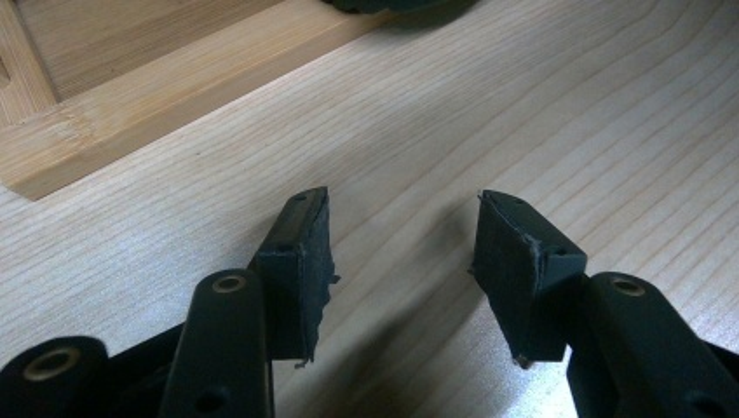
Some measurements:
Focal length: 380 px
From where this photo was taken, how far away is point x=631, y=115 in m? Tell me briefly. The depth is 0.131 meters.
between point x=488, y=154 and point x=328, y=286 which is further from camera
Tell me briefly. Point x=488, y=154, it's more distant.
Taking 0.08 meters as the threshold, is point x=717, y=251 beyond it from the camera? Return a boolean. true
